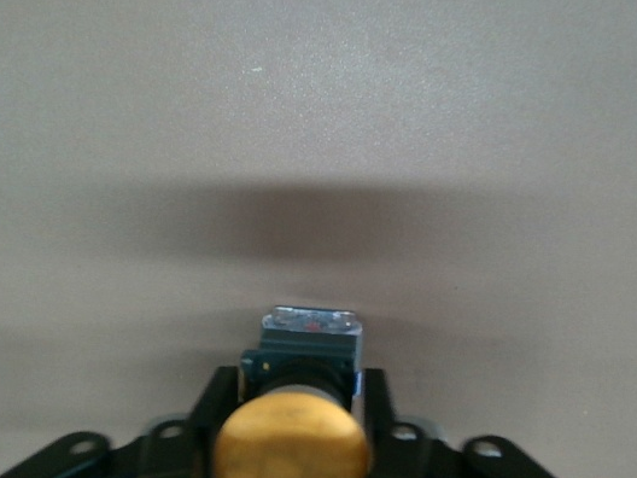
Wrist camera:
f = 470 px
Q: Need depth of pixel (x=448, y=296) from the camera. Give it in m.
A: 0.182 m.
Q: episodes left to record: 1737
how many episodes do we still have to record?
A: There are 1737 episodes left to record.
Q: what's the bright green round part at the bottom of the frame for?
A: The round part at the bottom is gold-yellow, not green, and the photo doesn't show what it's for.
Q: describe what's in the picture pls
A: A black gripper mechanism with a rounded gold-yellow part and a dark block with a clear, shiny top sits at the bottom edge, over a plain greyish surface with a soft dark shadow across it.
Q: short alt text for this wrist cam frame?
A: Gripper over a bare grey surface
